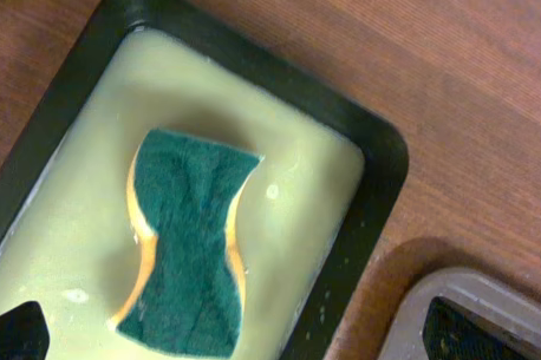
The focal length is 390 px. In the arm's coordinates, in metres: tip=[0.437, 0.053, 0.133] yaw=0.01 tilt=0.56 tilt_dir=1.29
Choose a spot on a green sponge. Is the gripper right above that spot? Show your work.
Green sponge: at (181, 313)
Where the gripper would land: (199, 263)
Offset right in the picture ≈ -0.009 m
Offset up in the picture ≈ -0.026 m
Picture right, in the arm's axes = (cos(yaw), sin(yaw)) = (cos(0.01), sin(0.01)) = (1.000, 0.010)
Picture up, in the arm's axes = (-sin(yaw), cos(yaw)) = (-0.010, 1.000)
Move = offset right × picture right + offset up × picture up = -0.009 × (1.000, 0.010) + (-0.026) × (-0.010, 1.000) = (-0.009, -0.026) m
Target = tip + move = (0.437, 0.053) + (-0.009, -0.026) = (0.428, 0.027) m
Length of the move = √((-0.009)² + (-0.026)²) = 0.028 m
Lined up (within 0.02 m)? 0.028 ≥ 0.02, so no
